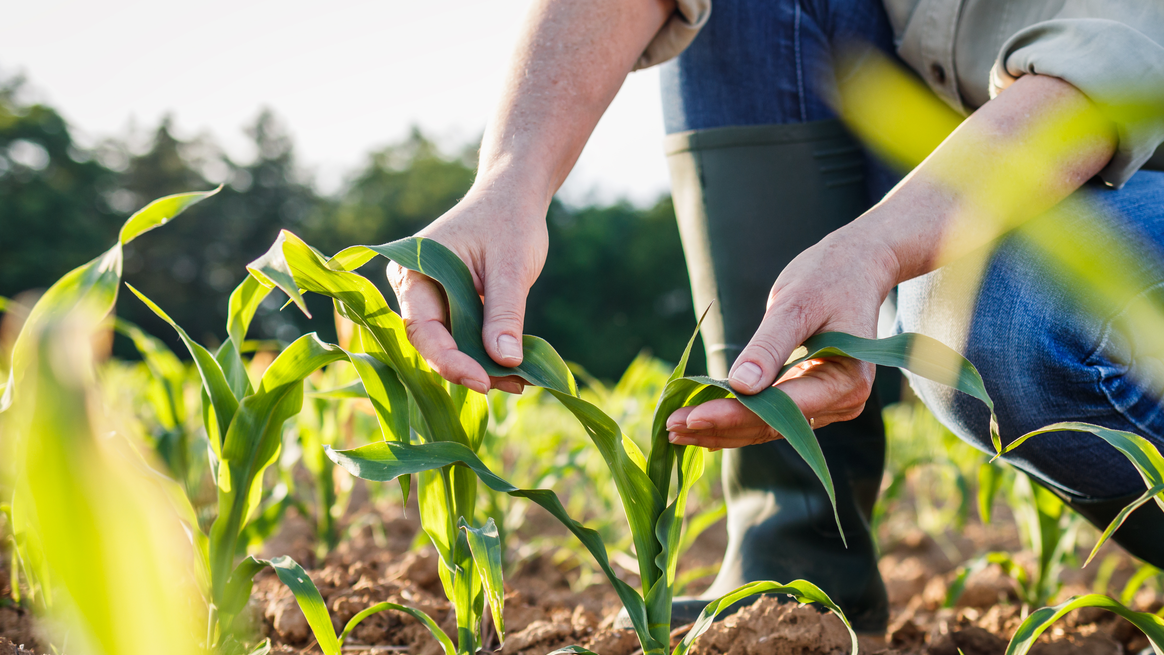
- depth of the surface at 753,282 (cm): 82.3
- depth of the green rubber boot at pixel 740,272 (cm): 82.4
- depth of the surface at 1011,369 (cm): 69.3
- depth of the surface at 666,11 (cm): 77.4
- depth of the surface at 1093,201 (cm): 66.8
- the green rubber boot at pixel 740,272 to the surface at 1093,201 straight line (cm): 27.1
